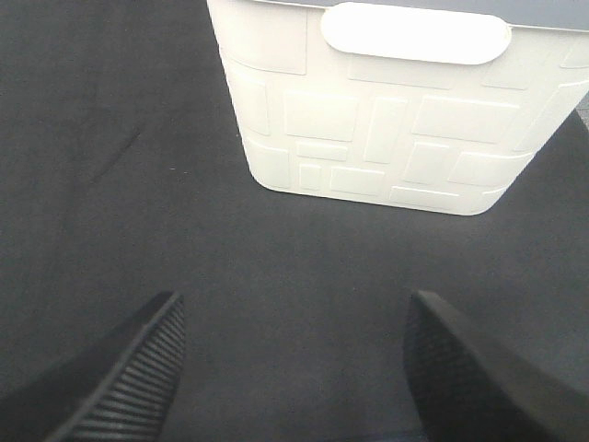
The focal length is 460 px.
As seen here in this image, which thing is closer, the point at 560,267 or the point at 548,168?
the point at 560,267

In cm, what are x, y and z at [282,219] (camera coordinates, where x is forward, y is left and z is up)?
(37.9, 1.0, -1.2)

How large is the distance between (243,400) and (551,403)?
263 mm

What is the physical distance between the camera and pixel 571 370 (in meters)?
0.310

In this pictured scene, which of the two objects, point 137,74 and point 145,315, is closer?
point 145,315

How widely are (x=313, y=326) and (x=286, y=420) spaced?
63 millimetres

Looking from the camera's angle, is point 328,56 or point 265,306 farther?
point 265,306

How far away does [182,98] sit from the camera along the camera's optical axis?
18.02 inches

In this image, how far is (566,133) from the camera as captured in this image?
42.5 centimetres

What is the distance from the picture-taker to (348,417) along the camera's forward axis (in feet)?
0.974

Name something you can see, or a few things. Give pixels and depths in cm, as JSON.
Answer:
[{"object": "white basket", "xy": [396, 121], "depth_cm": 28.9}]

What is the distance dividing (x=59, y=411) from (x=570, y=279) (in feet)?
1.207

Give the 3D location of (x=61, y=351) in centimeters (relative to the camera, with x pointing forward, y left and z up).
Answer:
(32.2, 16.1, -10.1)

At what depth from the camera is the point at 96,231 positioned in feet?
1.228

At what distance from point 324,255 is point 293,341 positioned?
71mm

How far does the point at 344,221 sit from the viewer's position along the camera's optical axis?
377 mm

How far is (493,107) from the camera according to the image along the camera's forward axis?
268mm

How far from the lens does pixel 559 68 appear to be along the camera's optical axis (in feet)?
0.790
